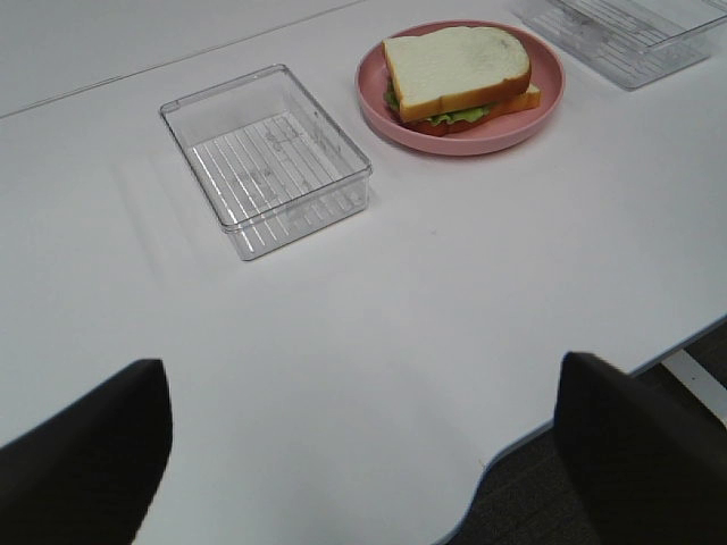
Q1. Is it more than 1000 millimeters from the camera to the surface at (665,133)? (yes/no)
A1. No

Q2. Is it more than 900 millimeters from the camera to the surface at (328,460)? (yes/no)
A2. No

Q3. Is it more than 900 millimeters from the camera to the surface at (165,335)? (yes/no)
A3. No

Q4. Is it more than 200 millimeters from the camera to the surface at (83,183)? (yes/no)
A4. Yes

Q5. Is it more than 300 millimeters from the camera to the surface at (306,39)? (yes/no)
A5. Yes

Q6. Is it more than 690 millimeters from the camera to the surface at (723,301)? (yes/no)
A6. No

